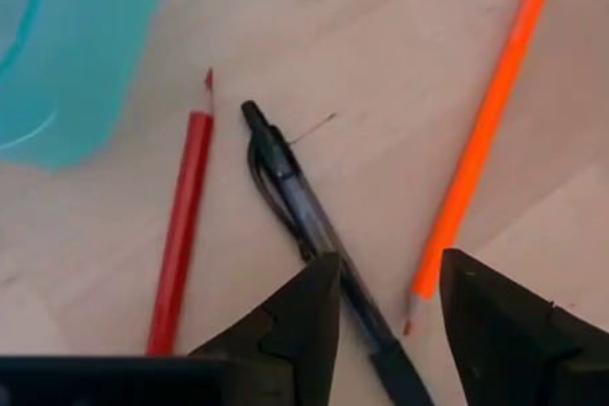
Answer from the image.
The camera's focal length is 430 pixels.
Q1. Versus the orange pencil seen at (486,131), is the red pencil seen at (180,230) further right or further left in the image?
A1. left

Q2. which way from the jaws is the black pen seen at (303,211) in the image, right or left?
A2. left

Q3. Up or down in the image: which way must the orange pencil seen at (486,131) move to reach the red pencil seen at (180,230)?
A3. down

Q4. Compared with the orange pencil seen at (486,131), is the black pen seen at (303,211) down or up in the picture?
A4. down

